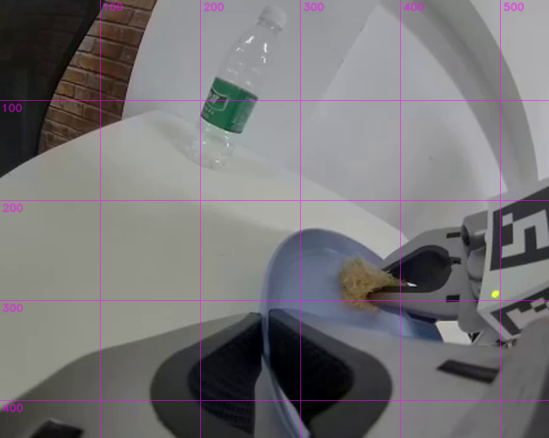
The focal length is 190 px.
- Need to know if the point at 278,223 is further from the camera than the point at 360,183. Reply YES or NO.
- NO.
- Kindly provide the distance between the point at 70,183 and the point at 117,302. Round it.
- Roughly 0.12 metres.
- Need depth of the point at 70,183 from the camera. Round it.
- Roughly 0.12 metres.
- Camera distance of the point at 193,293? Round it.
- Roughly 0.13 metres.
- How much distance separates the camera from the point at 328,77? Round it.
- Roughly 0.35 metres.
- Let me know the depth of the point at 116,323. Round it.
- Roughly 0.08 metres.
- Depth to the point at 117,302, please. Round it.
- Roughly 0.09 metres.
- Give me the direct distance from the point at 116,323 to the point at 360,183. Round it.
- Roughly 0.67 metres.
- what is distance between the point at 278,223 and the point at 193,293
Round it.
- Roughly 0.15 metres.
